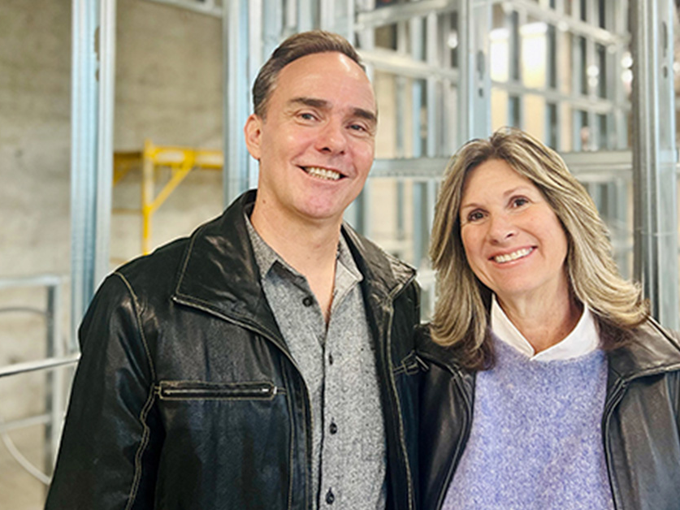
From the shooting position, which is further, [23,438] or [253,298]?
[23,438]

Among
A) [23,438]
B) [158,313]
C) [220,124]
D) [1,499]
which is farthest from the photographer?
[220,124]

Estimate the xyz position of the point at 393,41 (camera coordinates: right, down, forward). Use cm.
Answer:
(68, -275, 868)

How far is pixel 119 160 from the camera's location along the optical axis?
584cm

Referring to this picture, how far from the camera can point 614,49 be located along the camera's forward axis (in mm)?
6105

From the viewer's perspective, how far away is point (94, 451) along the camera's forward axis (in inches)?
48.9

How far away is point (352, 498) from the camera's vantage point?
1.38m

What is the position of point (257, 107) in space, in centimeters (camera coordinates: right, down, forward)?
(-19, -34, 156)

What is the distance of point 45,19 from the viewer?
558cm

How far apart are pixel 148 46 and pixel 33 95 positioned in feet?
4.14

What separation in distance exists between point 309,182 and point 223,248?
9.1 inches

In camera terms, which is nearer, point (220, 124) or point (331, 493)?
point (331, 493)

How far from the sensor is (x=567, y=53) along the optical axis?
379 inches

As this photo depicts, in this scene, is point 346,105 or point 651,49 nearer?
point 346,105

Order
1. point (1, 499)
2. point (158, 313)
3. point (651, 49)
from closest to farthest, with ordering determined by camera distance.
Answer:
point (158, 313) < point (651, 49) < point (1, 499)

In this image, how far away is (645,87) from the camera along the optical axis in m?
1.77

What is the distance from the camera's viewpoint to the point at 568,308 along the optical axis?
1492 millimetres

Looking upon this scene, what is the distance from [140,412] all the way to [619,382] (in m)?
0.92

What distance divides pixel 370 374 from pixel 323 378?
0.40 ft

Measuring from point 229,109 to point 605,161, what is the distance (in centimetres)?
120

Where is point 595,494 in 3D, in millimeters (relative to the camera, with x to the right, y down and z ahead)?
(481, 450, 1290)

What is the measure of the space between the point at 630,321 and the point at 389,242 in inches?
196

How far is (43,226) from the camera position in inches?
223
